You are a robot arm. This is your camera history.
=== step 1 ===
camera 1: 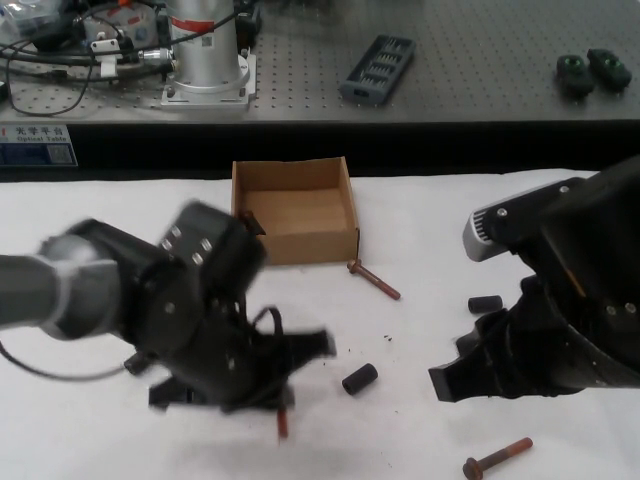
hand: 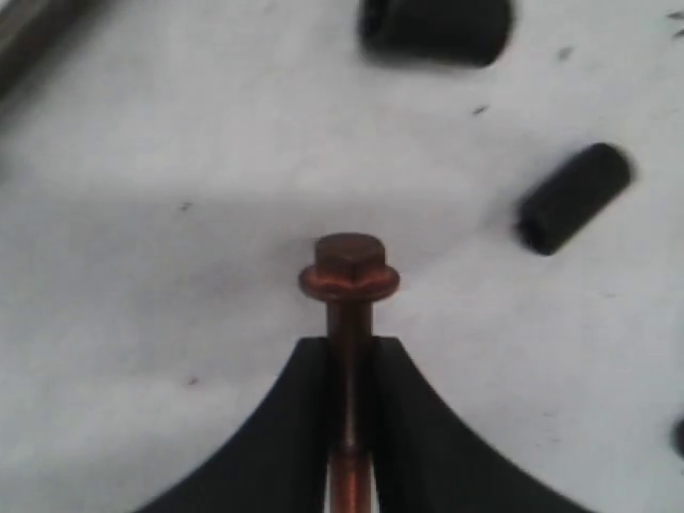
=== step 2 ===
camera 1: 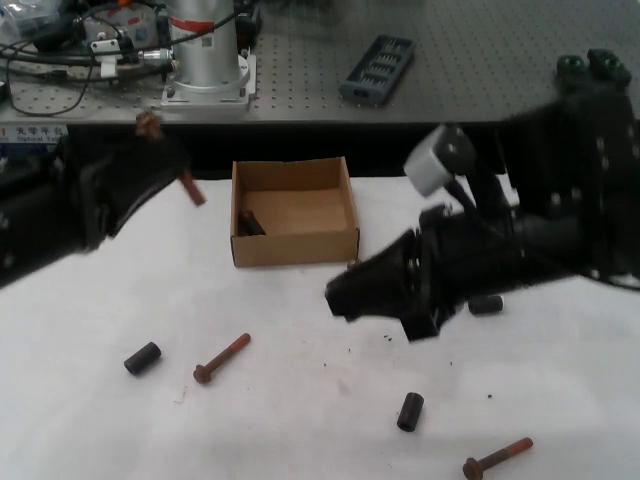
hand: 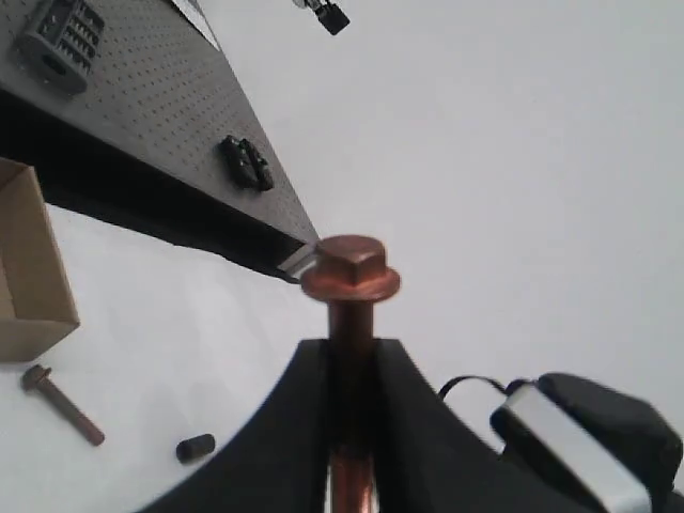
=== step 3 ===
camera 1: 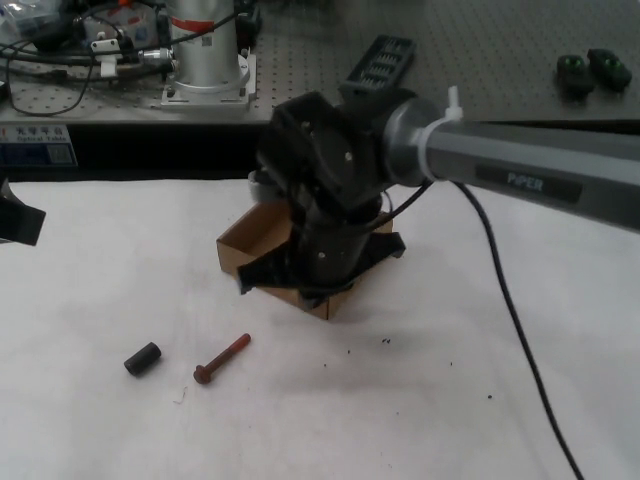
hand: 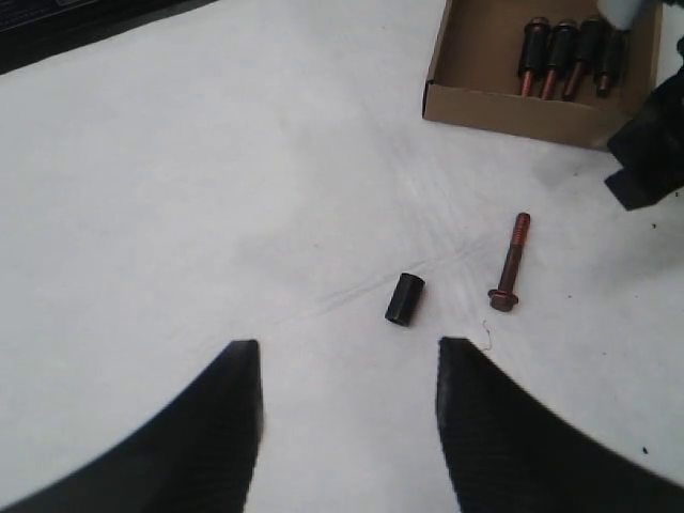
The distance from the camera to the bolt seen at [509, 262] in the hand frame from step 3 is 374 mm.
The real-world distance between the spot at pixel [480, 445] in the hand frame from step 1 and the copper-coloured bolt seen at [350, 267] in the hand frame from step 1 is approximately 37 mm.
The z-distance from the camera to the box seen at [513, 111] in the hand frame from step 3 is 388 mm.
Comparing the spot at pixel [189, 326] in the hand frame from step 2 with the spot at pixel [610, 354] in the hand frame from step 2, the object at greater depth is the spot at pixel [610, 354] in the hand frame from step 2.
